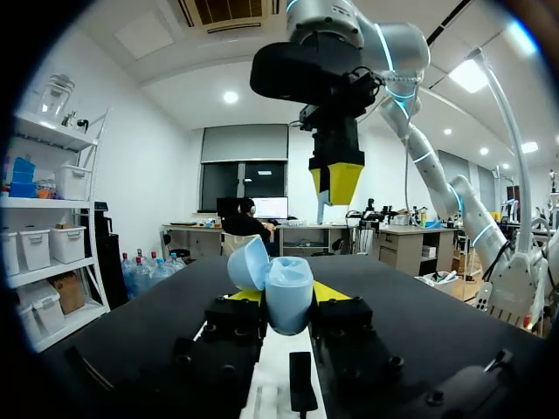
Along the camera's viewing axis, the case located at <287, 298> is 3.0 inches out.
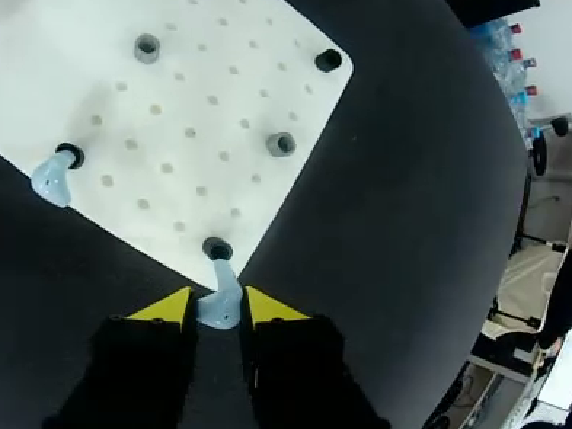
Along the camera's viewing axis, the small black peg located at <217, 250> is 5.6 inches out.
